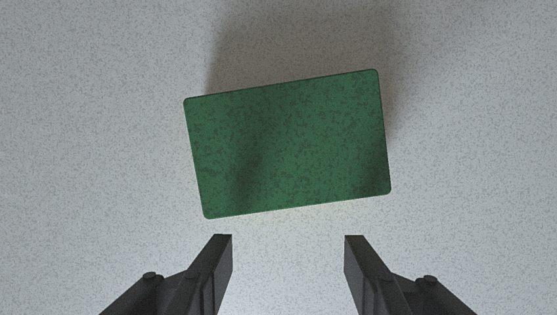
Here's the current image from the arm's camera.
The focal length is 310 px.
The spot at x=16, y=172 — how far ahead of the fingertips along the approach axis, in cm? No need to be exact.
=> 5 centimeters
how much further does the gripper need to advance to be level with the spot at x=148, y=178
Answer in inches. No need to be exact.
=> 2 inches
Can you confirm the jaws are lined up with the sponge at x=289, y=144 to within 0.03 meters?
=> no
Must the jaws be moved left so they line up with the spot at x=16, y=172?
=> yes
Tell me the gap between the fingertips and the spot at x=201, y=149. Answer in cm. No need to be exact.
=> 7 centimeters
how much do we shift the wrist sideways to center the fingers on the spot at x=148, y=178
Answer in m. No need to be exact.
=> left: 0.09 meters
